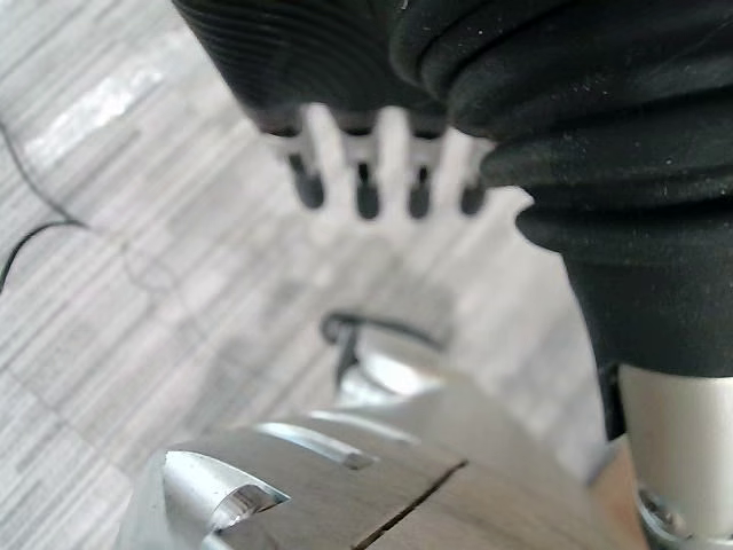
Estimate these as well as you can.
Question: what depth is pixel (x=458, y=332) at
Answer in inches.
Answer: 22.0 inches

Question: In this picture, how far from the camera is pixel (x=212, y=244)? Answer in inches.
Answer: 21.3 inches

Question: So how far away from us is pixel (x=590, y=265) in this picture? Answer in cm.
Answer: 6.4 centimeters

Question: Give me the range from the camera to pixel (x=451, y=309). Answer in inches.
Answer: 22.1 inches

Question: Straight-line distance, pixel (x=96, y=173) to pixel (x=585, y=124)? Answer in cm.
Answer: 69.0 centimeters

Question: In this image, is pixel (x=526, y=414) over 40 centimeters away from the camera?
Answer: yep

